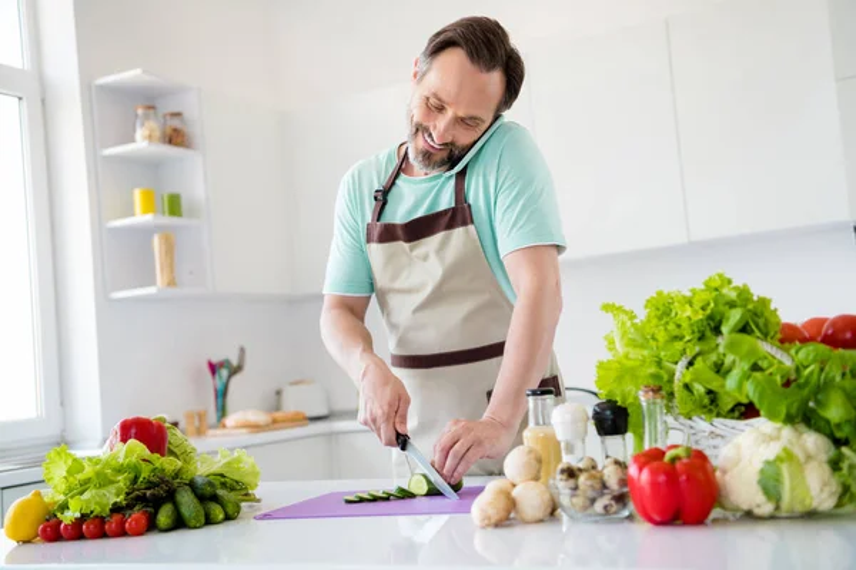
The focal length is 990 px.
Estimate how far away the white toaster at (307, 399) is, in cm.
446.9
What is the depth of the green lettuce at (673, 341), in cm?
136.9
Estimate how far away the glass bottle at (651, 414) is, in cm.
137.8
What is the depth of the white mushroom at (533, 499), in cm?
140.1
